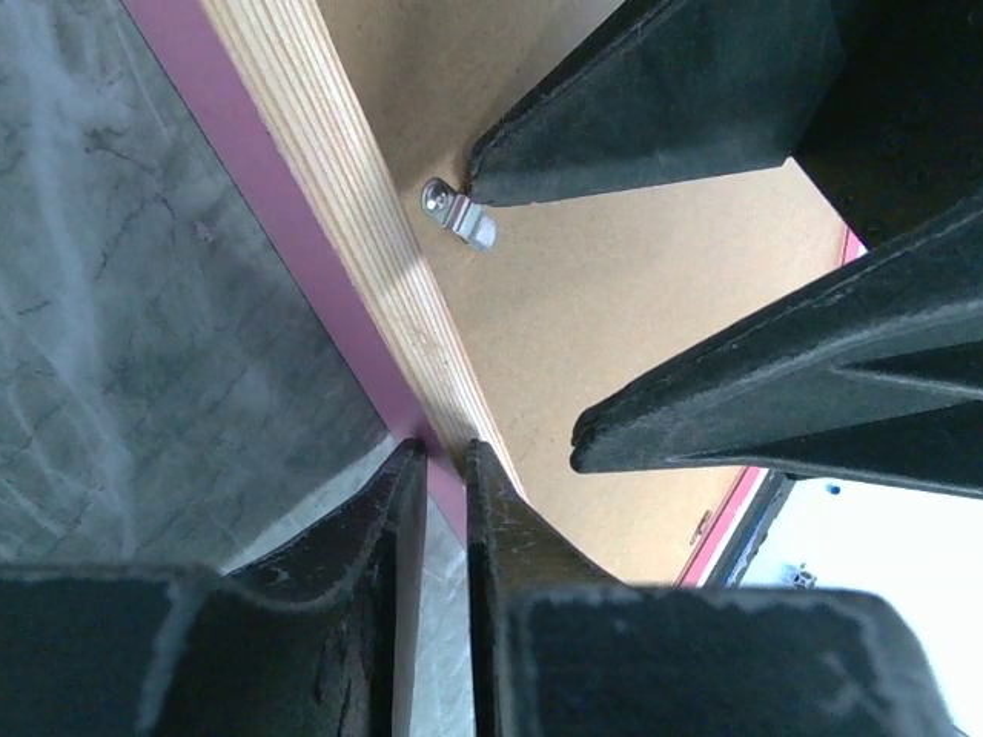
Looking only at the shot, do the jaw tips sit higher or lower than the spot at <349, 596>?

Higher

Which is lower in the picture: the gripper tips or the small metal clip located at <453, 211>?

The gripper tips

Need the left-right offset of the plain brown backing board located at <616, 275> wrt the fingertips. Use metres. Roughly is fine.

Right 0.05 metres

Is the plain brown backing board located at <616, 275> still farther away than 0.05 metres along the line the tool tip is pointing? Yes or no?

Yes

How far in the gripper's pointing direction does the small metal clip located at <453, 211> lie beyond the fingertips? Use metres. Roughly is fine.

0.03 metres

